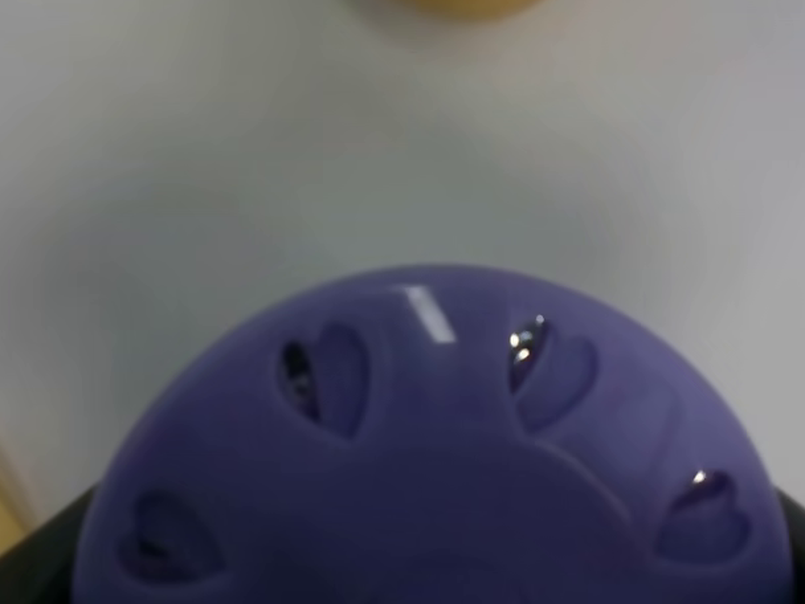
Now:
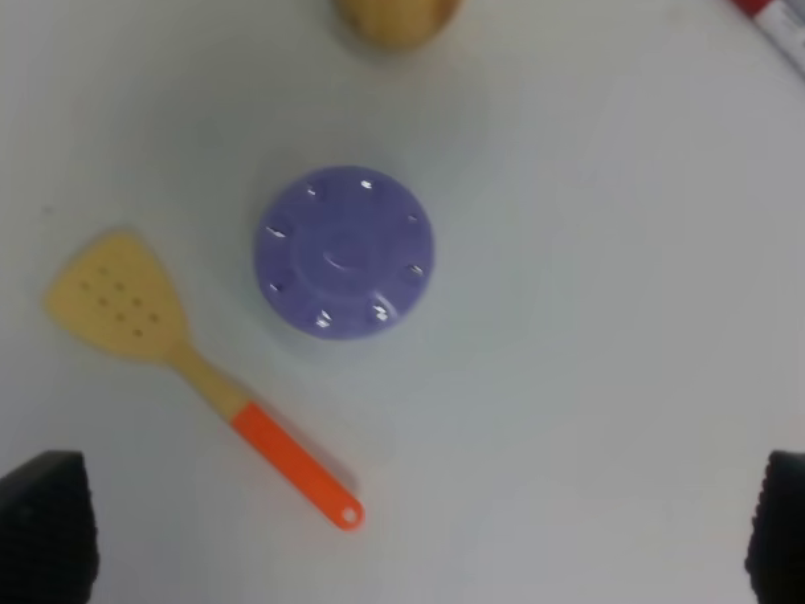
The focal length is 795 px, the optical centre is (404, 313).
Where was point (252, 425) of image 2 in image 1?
out of view
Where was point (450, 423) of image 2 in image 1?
out of view
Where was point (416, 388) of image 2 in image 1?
out of view
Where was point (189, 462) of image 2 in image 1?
out of view
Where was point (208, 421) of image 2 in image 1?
out of view
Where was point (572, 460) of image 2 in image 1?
out of view
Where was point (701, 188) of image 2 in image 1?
out of view
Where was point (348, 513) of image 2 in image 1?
out of view
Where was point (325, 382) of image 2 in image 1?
out of view
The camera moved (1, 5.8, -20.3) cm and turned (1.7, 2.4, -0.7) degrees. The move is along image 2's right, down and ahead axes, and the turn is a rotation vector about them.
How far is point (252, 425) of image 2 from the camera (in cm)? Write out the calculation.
Match in image 1: out of view, so can't triangulate
Estimated depth ≈ 34.7 cm
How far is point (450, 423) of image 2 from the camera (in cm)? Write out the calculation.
Match in image 1: out of view, so can't triangulate
Estimated depth ≈ 36.2 cm
